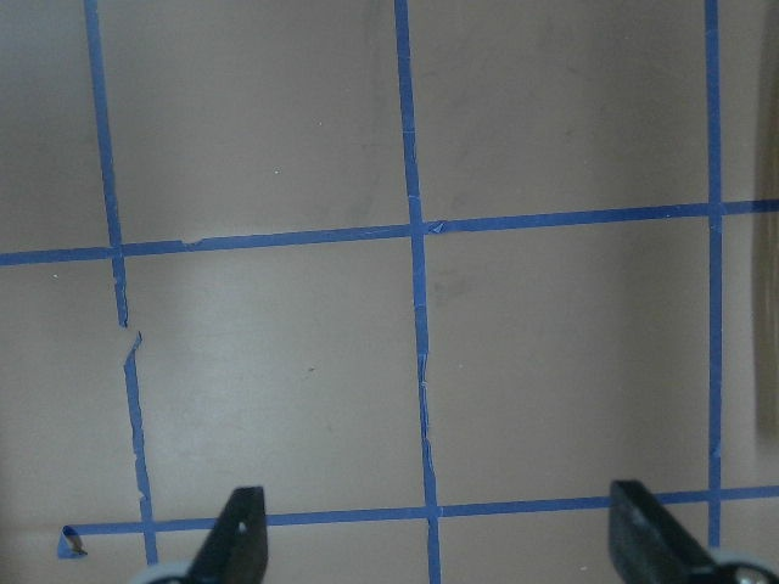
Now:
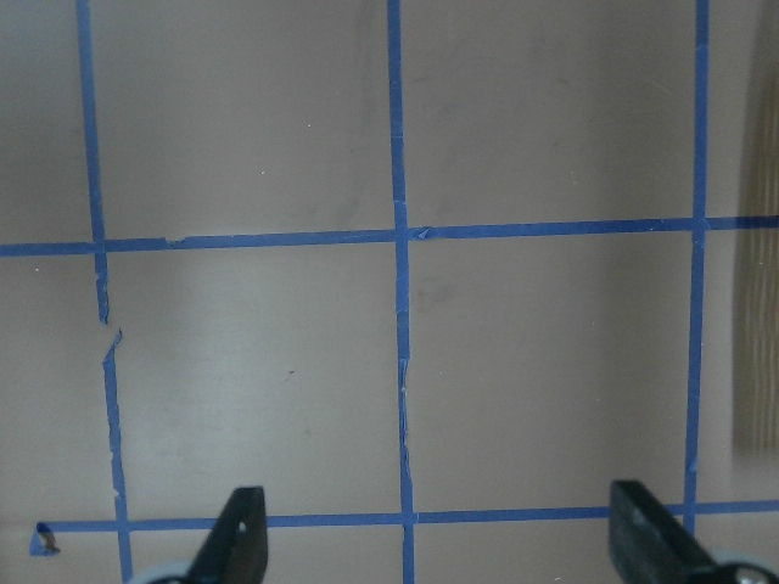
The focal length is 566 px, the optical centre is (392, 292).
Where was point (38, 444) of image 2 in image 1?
[62, 449]
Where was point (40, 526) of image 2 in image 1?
[67, 529]
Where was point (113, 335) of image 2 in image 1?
[133, 338]
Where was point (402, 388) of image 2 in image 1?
[422, 383]
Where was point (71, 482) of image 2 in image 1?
[96, 485]
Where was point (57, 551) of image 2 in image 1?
[85, 554]
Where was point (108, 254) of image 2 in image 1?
[126, 259]
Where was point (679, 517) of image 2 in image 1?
[701, 506]
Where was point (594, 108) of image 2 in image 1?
[606, 96]
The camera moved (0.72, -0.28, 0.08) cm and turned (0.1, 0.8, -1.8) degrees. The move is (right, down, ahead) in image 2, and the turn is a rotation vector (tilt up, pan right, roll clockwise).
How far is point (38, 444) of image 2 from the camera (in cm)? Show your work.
In image 1: (62, 449)
Lens distortion: small
Without the rotation = (62, 449) rotated by (-0.1, -0.8, 1.8) degrees = (46, 441)
Parallax in x = 46 - 38 = 8 px, too small to triangulate
Depth ≈ 47.6 cm
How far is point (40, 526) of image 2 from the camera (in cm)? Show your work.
In image 1: (67, 529)
Lens distortion: small
Without the rotation = (67, 529) rotated by (-0.1, -0.8, 1.8) degrees = (49, 522)
Parallax in x = 49 - 40 = 9 px, too small to triangulate
Depth ≈ 48.4 cm
